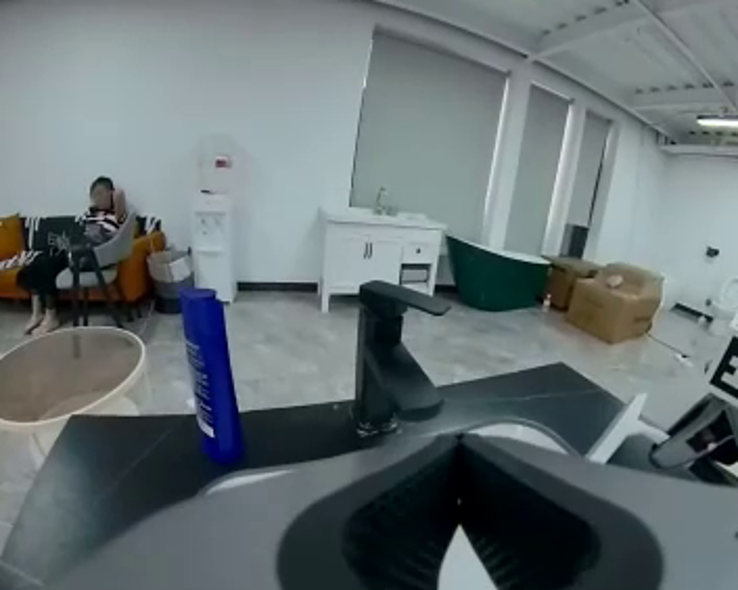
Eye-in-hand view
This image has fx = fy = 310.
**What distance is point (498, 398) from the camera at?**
17.2 inches

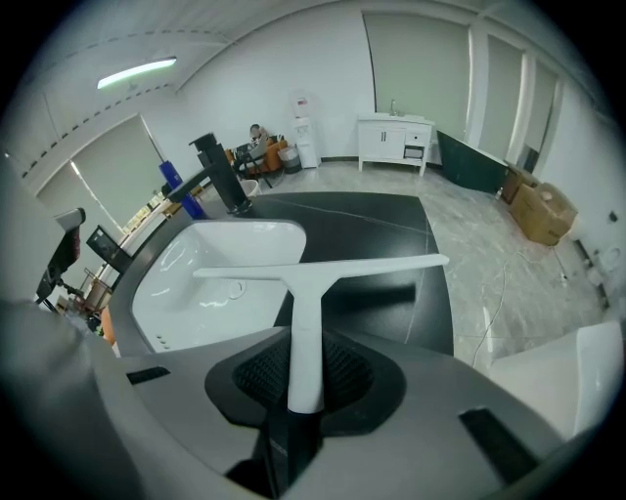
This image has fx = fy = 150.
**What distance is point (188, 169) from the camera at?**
104.9 inches

